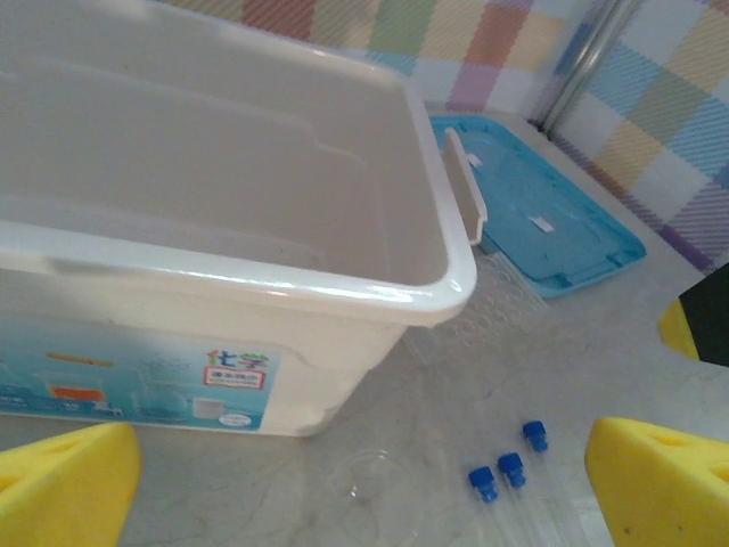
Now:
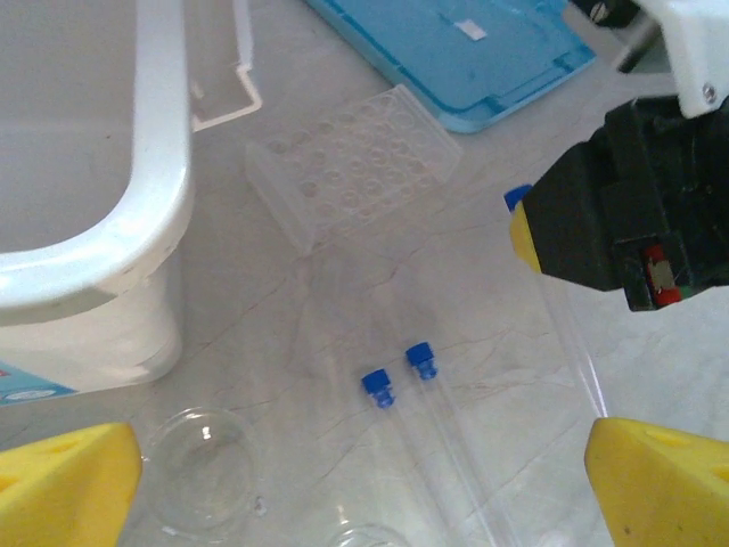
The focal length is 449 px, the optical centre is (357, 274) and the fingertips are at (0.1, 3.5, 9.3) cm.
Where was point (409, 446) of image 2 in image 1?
[506, 543]
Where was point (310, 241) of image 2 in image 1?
[428, 354]
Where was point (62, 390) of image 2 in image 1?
[255, 422]
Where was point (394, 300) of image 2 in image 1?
[491, 415]
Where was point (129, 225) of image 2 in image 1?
[456, 284]
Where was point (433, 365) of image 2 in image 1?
[523, 474]
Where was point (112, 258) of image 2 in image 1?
[450, 299]
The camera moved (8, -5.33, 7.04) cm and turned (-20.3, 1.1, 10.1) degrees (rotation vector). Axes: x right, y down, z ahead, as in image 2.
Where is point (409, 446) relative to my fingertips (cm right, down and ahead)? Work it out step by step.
In image 1: (506, 543)
Lens distortion: small
With the camera's turn undone = (506, 543) rotated by (20.3, -1.1, -10.1) degrees = (506, 333)
Parallax in y = 333 - 446 = -113 px
Pixels from centre = 333 - 274 = 59 px
Depth = (focal length * move down - pixels from centre * move ahead) / parallax = (449 * (-5.33) - 59 * 7.04) / (-113) = (-2393.17 - 415.36) / (-113) = -2808.53 / (-113) = 24.9 cm
Right of the camera = (x - centre x) * depth / focal length = (409 - 357) * 24.9 / 449 = 2.9 cm
Down from the camera = (y - centre y) * depth / focal length = (446 - 274) * 24.9 / 449 = 9.5 cm
From the fingertips = (right, down, depth) - fingertips = (2.9, 9.5, 24.9) - (0.1, 3.5, 9.3) = (2.8, 6.0, 15.6) cm
Between the fingers? no
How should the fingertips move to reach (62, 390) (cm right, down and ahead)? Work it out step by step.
In image 1: (255, 422)
Lens distortion: small
With the camera's turn undone = (255, 422) rotated by (20.3, -1.1, -10.1) degrees = (264, 274)
Parallax in x = 264 - 62 = 202 px
Pixels from centre = 264 - 357 = -93 px
Depth = (focal length * move right - pixels from centre * move ahead) / parallax = (449 * 8 - (-93) * 7.04) / 202 = (3592 - (-654.72)) / 202 = 4246.72 / 202 = 21.0 cm
Right of the camera ~ -14.0 cm
Down from the camera ~ 5.5 cm
From the fingertips = (right, down, depth) - fingertips = (-14.0, 5.5, 21.0) - (0.1, 3.5, 9.3) = (-14.1, 2.0, 11.7) cm
Between the fingers? no
